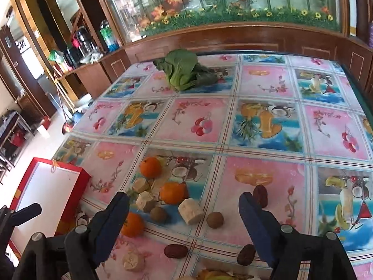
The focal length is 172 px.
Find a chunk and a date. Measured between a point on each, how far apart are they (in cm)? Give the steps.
Chunk: at (190, 211), depth ~ 19.5 cm
Date: at (175, 251), depth ~ 17.5 cm
Gap in the image plane ~ 4.8 cm
Depth gap = 19.5 - 17.5 = 2.0 cm
Total distance = sqrt(gap in the image plane**2 + depth gap**2) = sqrt(4.8**2 + 2.0**2) = 5.2 cm
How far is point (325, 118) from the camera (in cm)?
24.5
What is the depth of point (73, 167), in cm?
29.9
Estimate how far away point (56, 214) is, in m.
0.258
